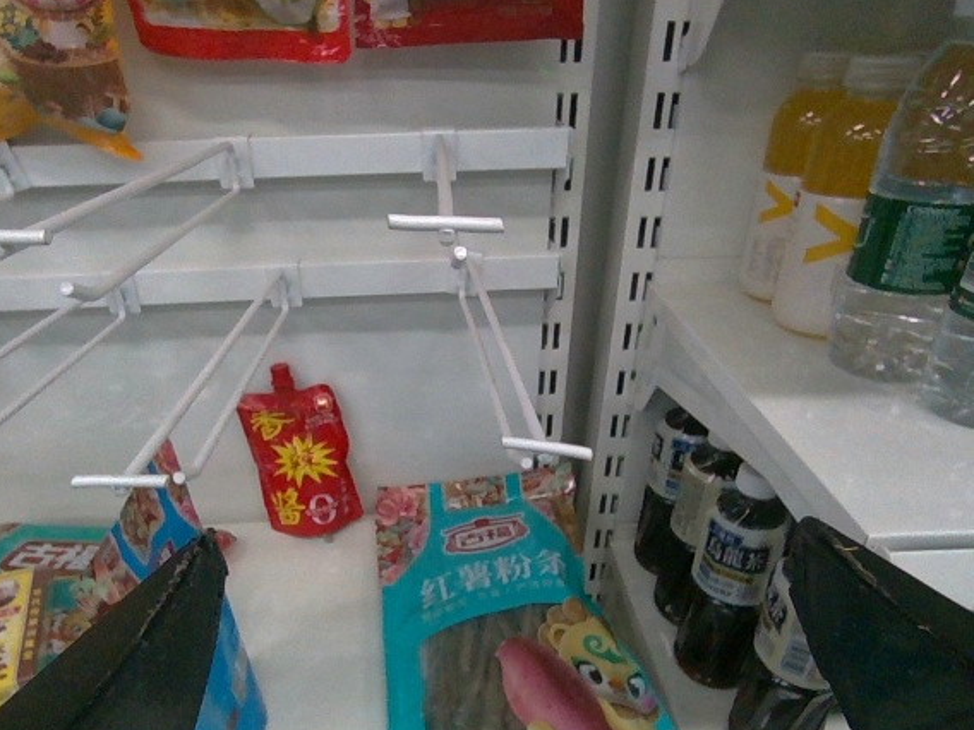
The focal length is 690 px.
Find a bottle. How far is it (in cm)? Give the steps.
Pixel: (820, 74)
Edges: (743, 288), (826, 52)
Apparent size = √((826 − 743)² + (288 − 52)²) = 250 px
Actual size ≈ 17.9 cm
Distance = focal length × actual size / apparent size = 690 × 17.9 / 250 = 49.4 cm
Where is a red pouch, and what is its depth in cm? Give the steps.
Pixel: (294, 427)
Edges: (256, 462), (346, 436)
Apparent size = √((346 − 256)² + (462 − 436)²) = 94 px
Actual size ≈ 9.0 cm
Distance = focal length × actual size / apparent size = 690 × 9.0 / 94 = 66.1 cm
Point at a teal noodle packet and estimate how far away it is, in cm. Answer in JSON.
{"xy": [518, 700], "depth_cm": 46.4}
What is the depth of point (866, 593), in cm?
8.4
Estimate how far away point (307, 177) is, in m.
0.536
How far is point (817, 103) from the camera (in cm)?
47.6
